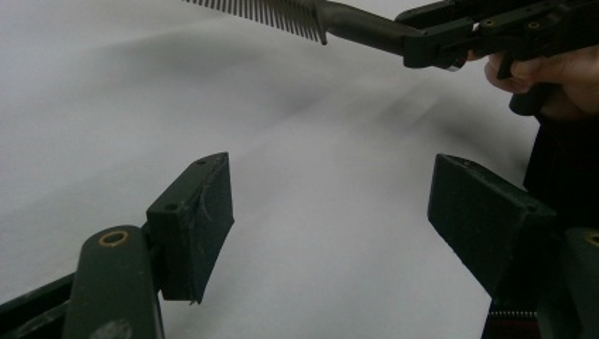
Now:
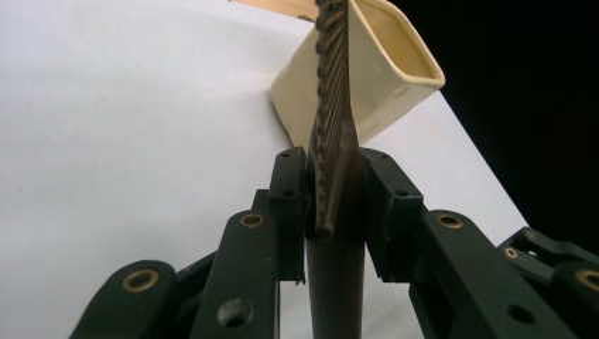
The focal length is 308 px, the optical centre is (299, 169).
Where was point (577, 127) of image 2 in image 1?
out of view
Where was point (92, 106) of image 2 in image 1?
out of view
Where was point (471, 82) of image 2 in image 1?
out of view
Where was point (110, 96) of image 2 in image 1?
out of view
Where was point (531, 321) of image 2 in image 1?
on the gripper
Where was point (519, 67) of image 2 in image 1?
out of view
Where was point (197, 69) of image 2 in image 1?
out of view
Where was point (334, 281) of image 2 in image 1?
moved
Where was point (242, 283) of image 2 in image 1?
on the gripper
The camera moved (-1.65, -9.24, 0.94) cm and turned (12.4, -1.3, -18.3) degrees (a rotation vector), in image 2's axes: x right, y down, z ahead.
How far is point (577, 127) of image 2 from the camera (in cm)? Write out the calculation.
Match in image 1: out of view, so can't triangulate
Depth ≈ 86.7 cm
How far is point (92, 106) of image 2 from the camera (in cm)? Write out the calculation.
Match in image 1: out of view, so can't triangulate
Depth ≈ 18.3 cm
